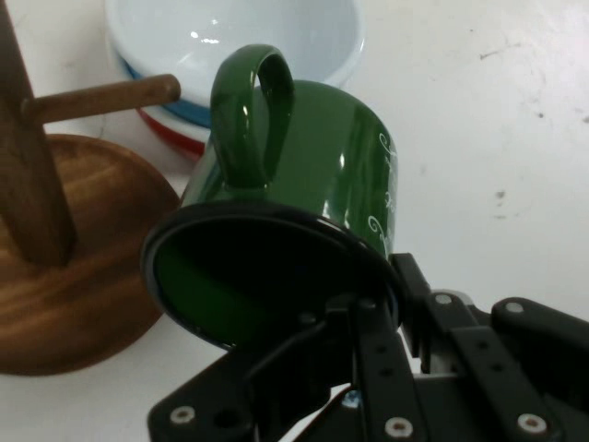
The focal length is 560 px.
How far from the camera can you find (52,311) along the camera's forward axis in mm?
294

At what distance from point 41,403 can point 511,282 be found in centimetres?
30.4

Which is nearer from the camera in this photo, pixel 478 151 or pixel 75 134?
pixel 75 134

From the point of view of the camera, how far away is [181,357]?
31.5 centimetres

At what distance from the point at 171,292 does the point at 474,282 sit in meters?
0.254

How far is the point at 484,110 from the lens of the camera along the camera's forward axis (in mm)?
466

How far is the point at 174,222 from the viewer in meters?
0.156

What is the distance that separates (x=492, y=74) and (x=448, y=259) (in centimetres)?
19.5

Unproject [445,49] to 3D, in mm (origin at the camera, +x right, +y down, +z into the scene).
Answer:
(131, -149, 488)

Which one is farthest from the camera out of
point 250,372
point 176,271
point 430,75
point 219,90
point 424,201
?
point 430,75

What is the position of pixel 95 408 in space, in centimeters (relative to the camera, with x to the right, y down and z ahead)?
(-10.3, 9.7, 29.3)

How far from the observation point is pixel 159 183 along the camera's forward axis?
0.345 meters

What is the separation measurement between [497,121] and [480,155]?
0.140ft

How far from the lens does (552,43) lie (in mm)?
530

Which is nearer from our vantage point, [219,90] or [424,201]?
[219,90]

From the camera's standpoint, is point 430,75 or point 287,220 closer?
point 287,220

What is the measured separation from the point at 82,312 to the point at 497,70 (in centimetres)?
39.2

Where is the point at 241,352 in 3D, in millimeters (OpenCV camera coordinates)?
(-12, 31, 131)

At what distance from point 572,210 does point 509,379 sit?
0.382 metres

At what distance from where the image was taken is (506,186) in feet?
1.422

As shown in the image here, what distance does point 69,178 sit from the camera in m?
0.333

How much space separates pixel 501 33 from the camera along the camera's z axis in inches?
20.35

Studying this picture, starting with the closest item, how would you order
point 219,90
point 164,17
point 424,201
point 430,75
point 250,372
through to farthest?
point 250,372 → point 219,90 → point 164,17 → point 424,201 → point 430,75
